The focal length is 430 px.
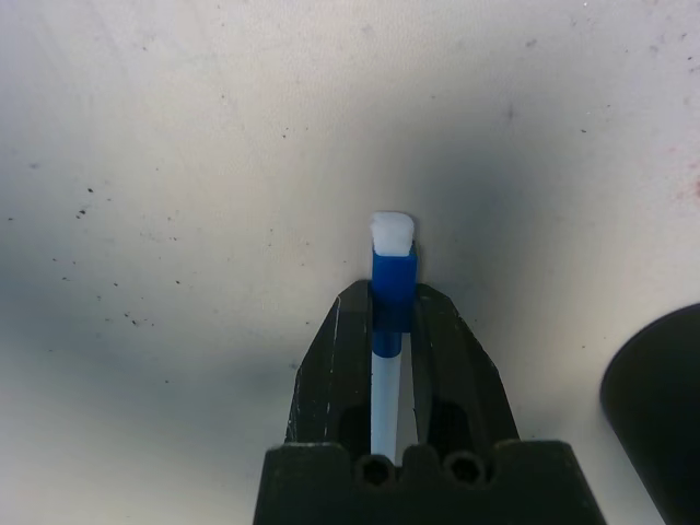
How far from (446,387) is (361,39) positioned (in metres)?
0.076

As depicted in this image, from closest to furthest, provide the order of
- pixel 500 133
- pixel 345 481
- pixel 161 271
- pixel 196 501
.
pixel 345 481
pixel 500 133
pixel 161 271
pixel 196 501

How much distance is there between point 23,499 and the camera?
0.572ft

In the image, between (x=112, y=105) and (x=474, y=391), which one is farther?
(x=112, y=105)

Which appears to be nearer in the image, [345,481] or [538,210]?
[345,481]

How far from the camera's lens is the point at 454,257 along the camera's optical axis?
0.116 meters

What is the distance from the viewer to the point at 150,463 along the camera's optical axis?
161 millimetres

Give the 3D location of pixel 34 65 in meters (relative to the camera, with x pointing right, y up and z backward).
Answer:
(-0.074, 0.046, -0.100)

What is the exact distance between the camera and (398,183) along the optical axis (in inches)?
4.25

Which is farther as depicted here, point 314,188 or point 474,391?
point 314,188

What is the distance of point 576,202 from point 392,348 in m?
0.061

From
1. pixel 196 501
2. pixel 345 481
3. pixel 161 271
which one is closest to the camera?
pixel 345 481

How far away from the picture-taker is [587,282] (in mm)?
118

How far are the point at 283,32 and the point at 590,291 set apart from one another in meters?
0.104

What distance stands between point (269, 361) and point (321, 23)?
9.6cm

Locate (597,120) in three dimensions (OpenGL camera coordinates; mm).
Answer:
(58, 32, -99)

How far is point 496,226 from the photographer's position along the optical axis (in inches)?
4.40

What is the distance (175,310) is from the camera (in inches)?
5.07

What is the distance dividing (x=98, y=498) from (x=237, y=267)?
5.06 inches

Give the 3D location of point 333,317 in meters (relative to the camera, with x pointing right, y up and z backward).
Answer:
(-0.003, -0.014, -0.103)

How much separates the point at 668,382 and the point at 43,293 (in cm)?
17.9

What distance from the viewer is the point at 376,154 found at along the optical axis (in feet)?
0.345

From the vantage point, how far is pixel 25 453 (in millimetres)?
162
